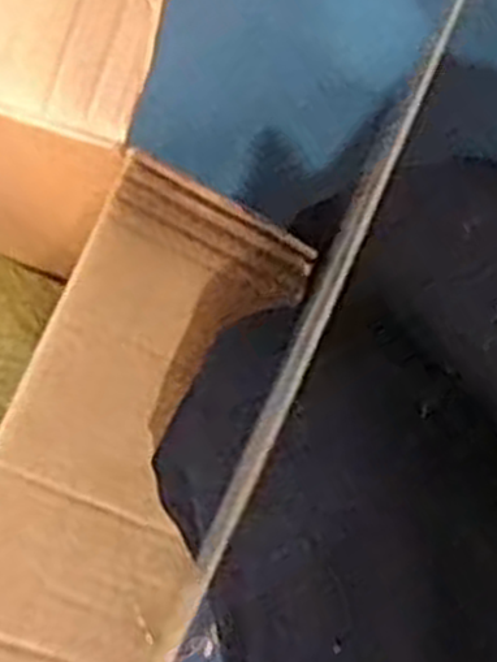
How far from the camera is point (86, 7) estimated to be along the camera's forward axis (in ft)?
2.35

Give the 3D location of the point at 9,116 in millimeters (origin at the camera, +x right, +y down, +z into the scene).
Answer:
(-167, -151, 726)

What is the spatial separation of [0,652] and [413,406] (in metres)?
0.28

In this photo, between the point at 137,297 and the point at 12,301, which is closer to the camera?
the point at 137,297

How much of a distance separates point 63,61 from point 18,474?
0.919ft

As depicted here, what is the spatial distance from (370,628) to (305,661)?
32 millimetres

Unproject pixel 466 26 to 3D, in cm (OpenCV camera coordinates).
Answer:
(26.0, -36.2, 117.6)

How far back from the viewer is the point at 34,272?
105.7 cm

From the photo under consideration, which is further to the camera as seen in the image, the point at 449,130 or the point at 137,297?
the point at 449,130

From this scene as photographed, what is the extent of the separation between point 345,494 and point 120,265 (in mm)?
245

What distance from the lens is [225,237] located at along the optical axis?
0.72m

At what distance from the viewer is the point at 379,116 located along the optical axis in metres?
1.22

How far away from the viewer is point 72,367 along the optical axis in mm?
675

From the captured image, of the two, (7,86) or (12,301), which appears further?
(12,301)

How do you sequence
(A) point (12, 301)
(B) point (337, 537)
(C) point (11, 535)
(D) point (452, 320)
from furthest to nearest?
1. (A) point (12, 301)
2. (C) point (11, 535)
3. (D) point (452, 320)
4. (B) point (337, 537)

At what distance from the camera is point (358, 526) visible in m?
0.52

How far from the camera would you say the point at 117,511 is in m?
0.68

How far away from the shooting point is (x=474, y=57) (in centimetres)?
117.4

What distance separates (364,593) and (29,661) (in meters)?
0.24

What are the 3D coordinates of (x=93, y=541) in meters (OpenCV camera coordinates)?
(-0.092, 0.124, 0.670)

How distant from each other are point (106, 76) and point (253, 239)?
154 mm

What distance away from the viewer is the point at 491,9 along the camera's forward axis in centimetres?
116.8

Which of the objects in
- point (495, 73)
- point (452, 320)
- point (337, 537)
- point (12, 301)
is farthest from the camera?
point (495, 73)
